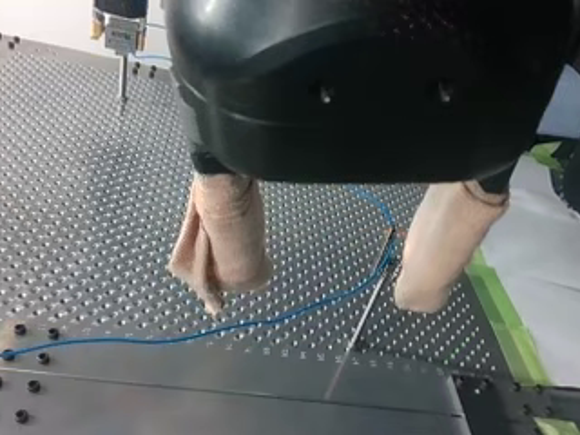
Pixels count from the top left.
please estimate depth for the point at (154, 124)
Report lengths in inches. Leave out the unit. 35.3
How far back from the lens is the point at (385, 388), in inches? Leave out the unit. 22.5
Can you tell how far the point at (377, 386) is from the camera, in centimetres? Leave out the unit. 57.1
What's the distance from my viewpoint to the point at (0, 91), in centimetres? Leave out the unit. 86.1
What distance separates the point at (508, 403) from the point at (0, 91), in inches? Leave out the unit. 32.7
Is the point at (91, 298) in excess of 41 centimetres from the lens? yes
